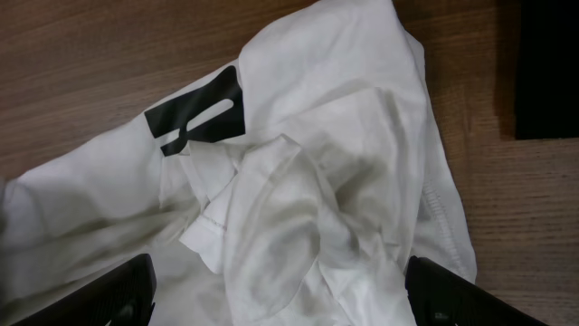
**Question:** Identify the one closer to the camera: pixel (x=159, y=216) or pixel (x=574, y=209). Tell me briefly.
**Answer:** Pixel (x=574, y=209) is nearer the lens.

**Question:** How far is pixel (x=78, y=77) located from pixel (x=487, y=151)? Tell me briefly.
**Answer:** Roughly 0.319m.

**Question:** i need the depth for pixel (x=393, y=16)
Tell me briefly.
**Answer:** It's about 0.158m away.

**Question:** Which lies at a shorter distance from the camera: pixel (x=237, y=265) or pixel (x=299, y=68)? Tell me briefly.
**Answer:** It's pixel (x=237, y=265).

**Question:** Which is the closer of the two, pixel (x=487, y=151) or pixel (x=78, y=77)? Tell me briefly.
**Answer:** Going with pixel (x=487, y=151).

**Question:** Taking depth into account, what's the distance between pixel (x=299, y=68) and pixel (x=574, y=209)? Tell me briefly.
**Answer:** approx 0.178m

